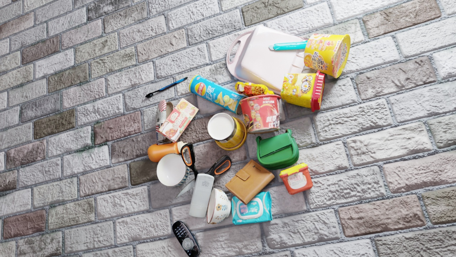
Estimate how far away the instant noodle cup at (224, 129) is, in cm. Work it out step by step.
Opposite edges: (207, 131), (247, 131)
True size across the line of sight ≈ 13.3 cm
Size in the image = 247 - 207 = 40 px
Focal length ≈ 330 px
Depth = focal length × true size / size in the image = 330 × 13.3 / 40 = 109.7 cm
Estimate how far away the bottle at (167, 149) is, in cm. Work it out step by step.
Opposite edges: (148, 147), (187, 143)
True size across the line of sight ≈ 14.2 cm
Size in the image = √((187 - 148)² + (147 - 143)²) = 39 px
Depth = focal length × true size / size in the image = 330 × 14.2 / 39 = 120.2 cm
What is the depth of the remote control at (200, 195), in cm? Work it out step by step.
Opposite edges: (206, 173), (196, 217)
True size across the line of sight ≈ 15.0 cm
Size in the image = √((206 - 196)² + (217 - 173)²) = 45 px
Depth = focal length × true size / size in the image = 330 × 15.0 / 45 = 110.0 cm
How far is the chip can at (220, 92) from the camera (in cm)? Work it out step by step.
Opposite edges: (189, 83), (240, 107)
True size across the line of sight ≈ 20.4 cm
Size in the image = √((240 - 189)² + (107 - 83)²) = 56 px
Depth = focal length × true size / size in the image = 330 × 20.4 / 56 = 120.2 cm
